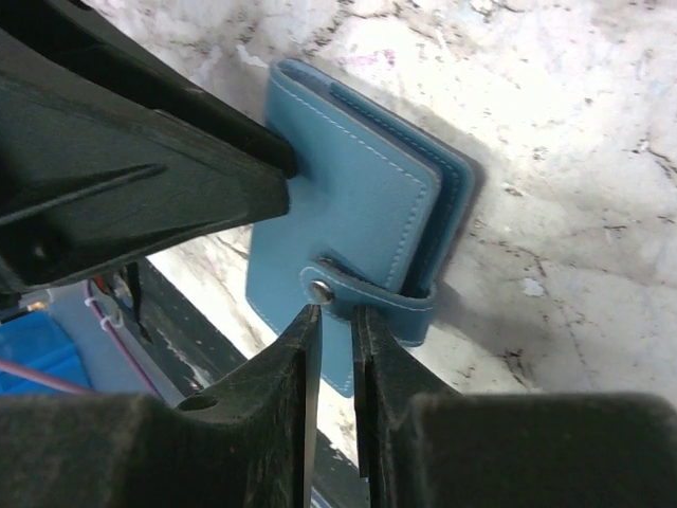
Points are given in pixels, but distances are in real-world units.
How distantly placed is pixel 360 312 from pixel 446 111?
0.061 metres

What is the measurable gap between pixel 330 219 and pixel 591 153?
78 mm

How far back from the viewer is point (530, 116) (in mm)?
107

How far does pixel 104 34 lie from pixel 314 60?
0.062m

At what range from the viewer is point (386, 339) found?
0.108 meters

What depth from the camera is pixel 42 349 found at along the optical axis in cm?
70.2

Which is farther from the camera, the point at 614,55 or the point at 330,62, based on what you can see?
the point at 330,62

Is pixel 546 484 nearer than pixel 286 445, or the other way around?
pixel 546 484

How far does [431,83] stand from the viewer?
0.404 feet

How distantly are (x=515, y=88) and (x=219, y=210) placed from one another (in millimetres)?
87

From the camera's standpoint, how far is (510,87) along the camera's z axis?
4.26 inches

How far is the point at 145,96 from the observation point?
14.1 cm

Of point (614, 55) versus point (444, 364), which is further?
point (444, 364)

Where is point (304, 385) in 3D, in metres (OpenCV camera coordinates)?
(-0.007, 0.027, 0.095)

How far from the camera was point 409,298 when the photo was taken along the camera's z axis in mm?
138

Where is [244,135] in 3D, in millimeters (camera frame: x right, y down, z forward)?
(-29, -37, 145)

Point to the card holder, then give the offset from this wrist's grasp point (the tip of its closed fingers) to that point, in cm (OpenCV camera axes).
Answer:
(357, 206), offset (0.5, -3.3, -1.2)

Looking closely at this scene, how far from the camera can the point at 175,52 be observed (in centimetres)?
20.9
